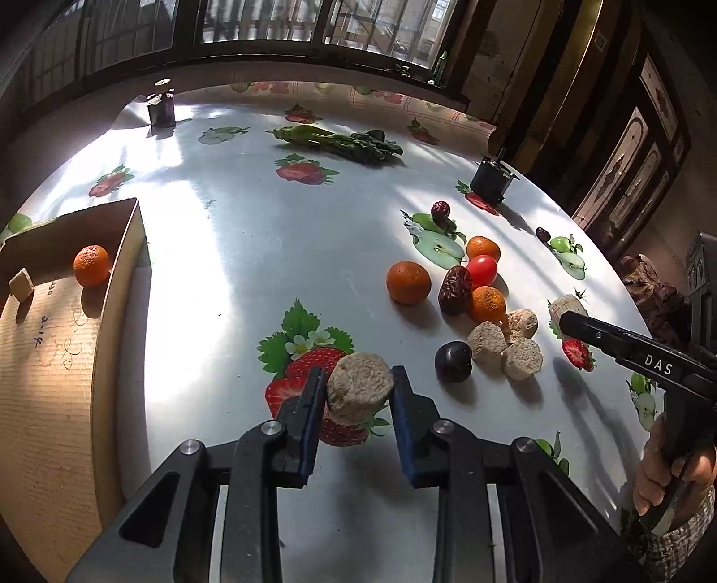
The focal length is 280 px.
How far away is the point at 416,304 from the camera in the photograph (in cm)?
20.2

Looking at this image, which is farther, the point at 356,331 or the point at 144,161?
the point at 144,161

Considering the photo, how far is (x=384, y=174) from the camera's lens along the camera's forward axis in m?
0.33

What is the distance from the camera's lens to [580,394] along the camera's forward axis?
0.18 m

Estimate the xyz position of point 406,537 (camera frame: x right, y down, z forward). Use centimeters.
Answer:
(2.6, 12.1, 10.2)

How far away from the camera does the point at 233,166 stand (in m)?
0.27

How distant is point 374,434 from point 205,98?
0.65m

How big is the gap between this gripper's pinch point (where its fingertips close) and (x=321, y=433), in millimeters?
38

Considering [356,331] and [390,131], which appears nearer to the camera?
[356,331]

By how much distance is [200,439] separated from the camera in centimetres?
11.1

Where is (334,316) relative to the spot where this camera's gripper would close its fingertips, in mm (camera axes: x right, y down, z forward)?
(-14, -25, 48)

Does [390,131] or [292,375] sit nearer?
[292,375]

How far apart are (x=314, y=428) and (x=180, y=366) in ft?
0.33

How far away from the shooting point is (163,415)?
0.11 metres

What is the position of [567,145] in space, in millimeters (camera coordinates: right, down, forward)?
(1039, -775, 893)

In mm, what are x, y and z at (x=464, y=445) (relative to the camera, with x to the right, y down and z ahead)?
(31, 42, 68)

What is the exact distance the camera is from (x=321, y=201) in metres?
0.26

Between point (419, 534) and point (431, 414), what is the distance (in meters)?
0.09

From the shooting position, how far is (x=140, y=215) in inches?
6.38

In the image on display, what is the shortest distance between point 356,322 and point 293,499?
115mm

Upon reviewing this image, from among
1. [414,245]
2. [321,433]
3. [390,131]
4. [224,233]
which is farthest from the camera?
[390,131]

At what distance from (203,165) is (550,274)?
45.8cm

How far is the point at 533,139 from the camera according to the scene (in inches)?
37.20

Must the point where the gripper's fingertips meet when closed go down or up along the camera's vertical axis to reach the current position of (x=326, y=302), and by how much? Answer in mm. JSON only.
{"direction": "up", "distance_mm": 34}

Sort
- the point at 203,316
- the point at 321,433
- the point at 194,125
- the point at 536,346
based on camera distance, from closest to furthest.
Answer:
the point at 321,433, the point at 203,316, the point at 536,346, the point at 194,125

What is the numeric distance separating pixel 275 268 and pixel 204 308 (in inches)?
2.32

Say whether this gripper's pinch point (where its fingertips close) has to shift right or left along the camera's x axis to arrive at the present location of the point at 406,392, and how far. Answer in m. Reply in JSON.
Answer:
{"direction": "right", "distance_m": 0.019}
